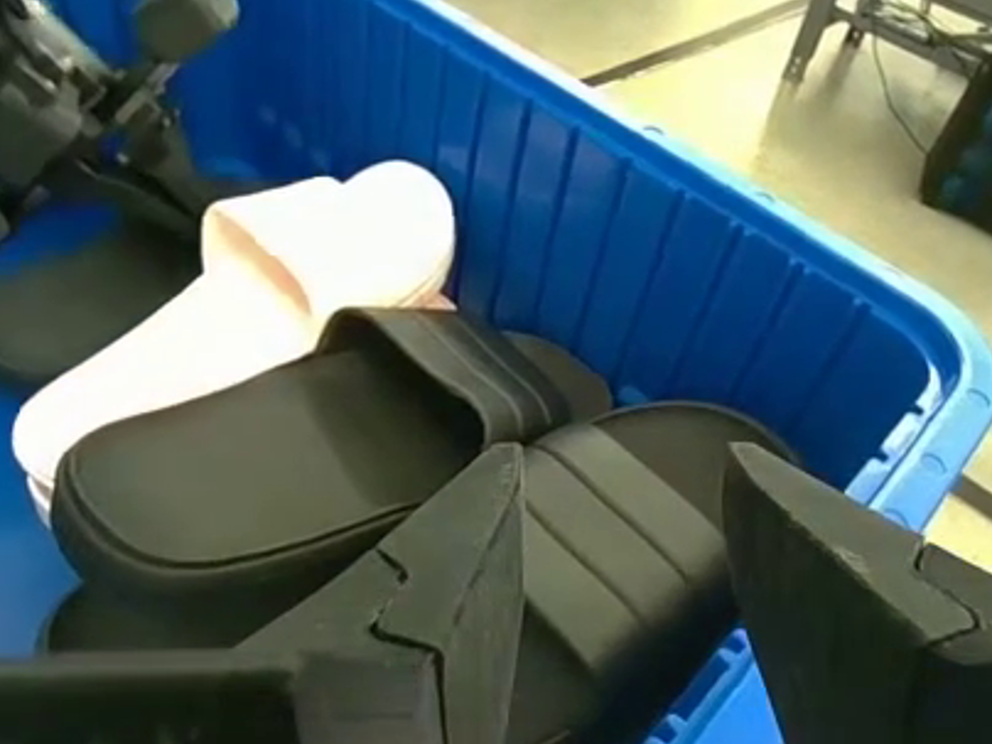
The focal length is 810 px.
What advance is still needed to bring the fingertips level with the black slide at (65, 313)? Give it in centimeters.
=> 31.6 cm
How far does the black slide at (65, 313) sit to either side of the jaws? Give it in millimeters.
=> 284 mm left
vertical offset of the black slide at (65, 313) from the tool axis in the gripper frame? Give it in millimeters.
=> 83 mm down
